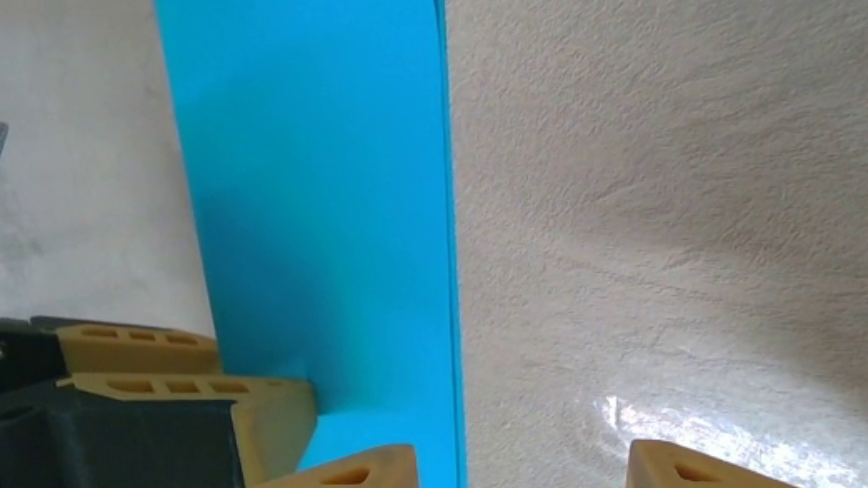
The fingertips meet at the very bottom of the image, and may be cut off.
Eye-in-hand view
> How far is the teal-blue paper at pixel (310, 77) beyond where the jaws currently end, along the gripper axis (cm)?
9.3
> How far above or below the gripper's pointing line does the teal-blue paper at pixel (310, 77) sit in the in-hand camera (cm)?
up by 3.5
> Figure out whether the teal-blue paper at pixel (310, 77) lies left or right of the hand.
left
